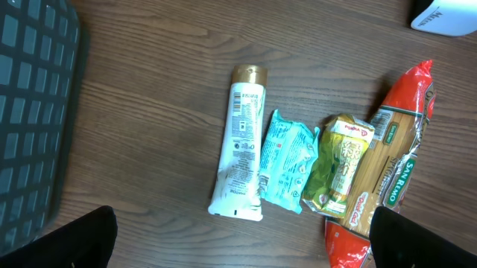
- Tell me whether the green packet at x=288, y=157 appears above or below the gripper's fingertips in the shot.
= above
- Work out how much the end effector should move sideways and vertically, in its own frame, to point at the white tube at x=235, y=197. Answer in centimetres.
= 0.4 to the left and 15.0 down
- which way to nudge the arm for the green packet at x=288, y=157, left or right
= right
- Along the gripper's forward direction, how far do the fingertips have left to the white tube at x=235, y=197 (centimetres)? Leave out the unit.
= 18.7
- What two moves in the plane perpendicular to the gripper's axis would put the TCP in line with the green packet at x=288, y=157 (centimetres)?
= 7.0 to the right and 10.7 down
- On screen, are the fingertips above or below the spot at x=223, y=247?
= above
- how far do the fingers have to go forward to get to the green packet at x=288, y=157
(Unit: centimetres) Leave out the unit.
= 22.2
